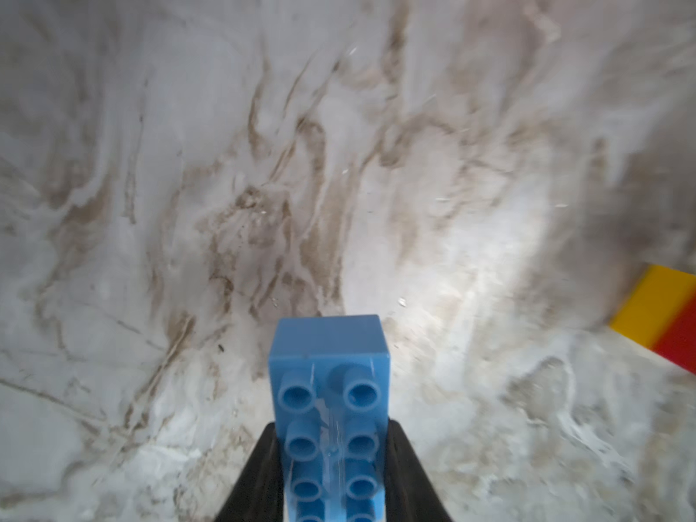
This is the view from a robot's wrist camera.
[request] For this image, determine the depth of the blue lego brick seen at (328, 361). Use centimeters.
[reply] 7.4 cm
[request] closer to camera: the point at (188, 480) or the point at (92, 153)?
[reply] The point at (92, 153)
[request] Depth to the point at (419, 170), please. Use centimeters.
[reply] 12.3 cm
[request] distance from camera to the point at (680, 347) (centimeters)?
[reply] 12.0 cm
